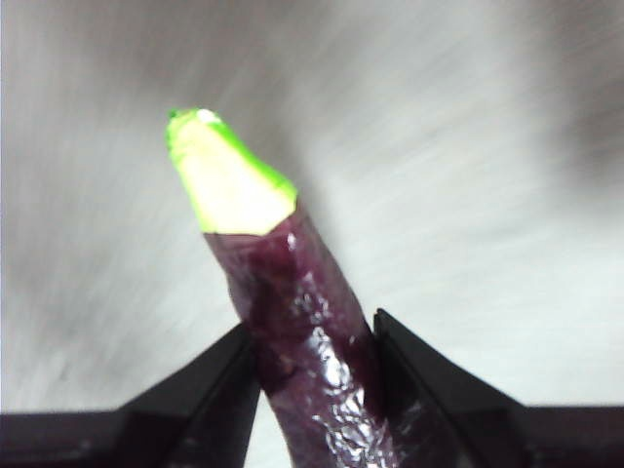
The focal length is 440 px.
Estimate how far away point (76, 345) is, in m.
0.23
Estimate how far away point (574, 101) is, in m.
0.22
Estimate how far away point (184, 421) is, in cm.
7.3
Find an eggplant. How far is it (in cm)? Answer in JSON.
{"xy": [293, 297], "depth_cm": 9.6}
